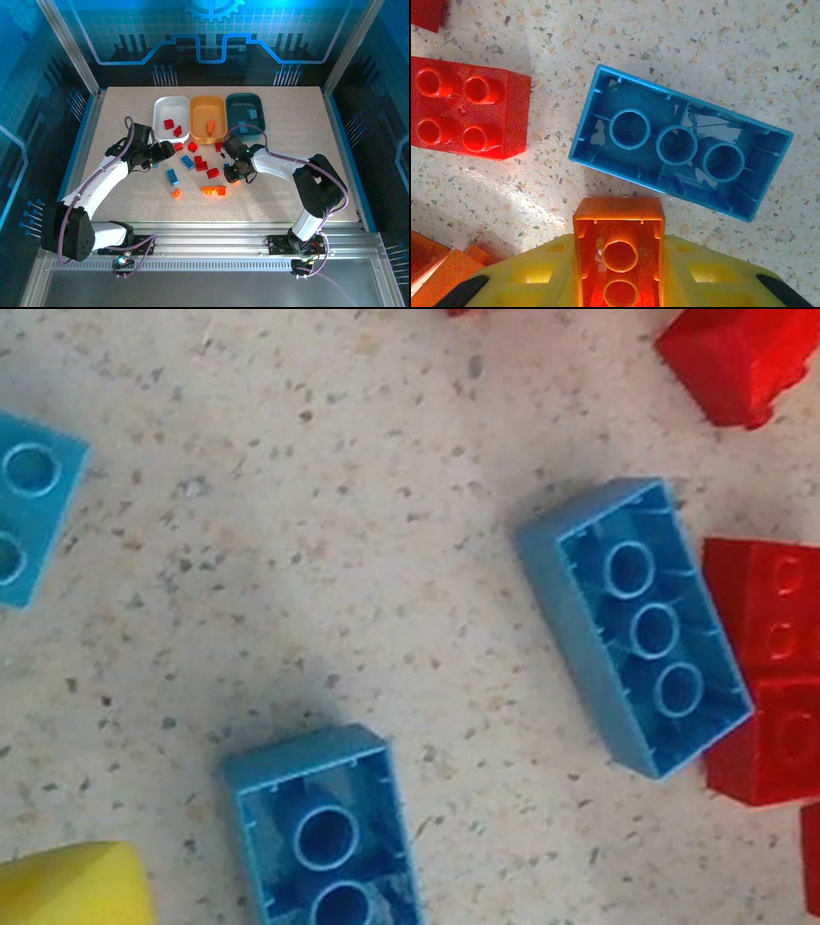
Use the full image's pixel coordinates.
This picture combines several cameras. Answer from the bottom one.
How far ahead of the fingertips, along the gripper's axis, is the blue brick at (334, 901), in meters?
0.072 m

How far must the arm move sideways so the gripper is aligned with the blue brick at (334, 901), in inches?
1.6 in to the left

